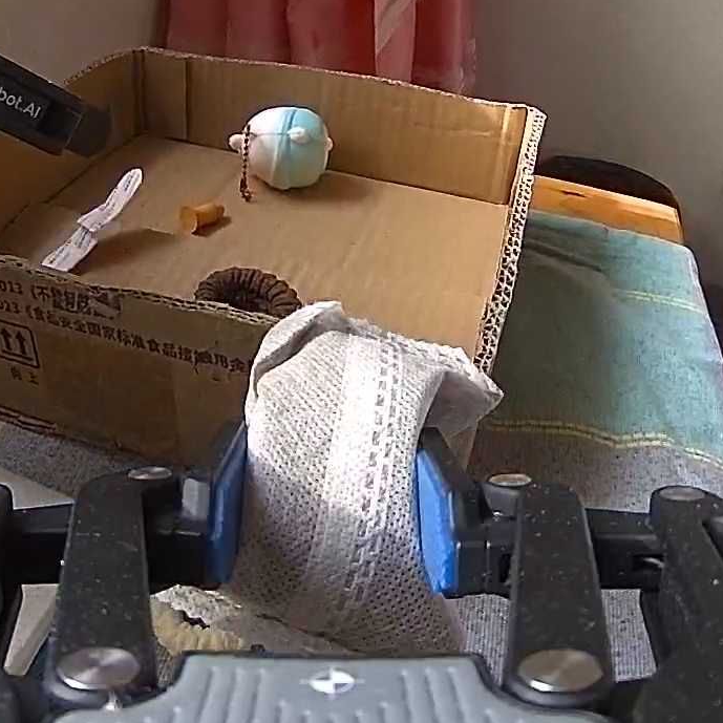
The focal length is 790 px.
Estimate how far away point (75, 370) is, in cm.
26.3
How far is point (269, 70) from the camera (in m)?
0.449
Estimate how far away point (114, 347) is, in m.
0.250
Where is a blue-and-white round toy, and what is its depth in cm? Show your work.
Position in the image: (284, 141)
Edges: (248, 171), (324, 123)
Size in pixels = sqrt((324 - 248)^2 + (171 - 123)^2) = 90 px
Actual size ≈ 4.9 cm
Distance from the camera = focal length * actual size / size in pixels = 790 * 4.9 / 90 = 43.0 cm
